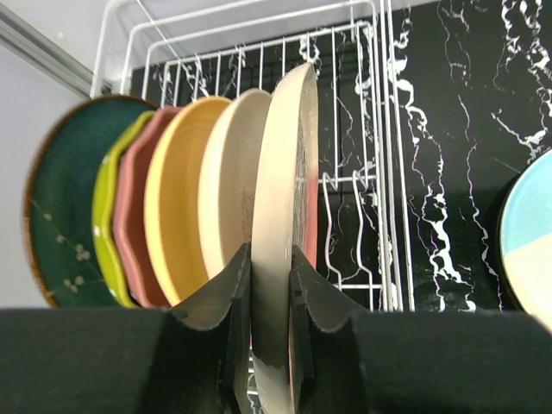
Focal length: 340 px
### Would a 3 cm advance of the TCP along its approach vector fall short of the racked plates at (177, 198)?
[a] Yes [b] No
a

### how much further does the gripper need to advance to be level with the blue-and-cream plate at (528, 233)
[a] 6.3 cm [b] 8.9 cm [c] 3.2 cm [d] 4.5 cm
b

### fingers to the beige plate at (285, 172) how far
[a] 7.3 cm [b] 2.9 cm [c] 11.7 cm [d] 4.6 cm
d

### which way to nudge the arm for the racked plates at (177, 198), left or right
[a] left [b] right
a

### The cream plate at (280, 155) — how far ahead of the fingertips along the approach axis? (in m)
0.010 m

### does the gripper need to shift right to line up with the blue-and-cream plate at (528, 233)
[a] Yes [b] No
a

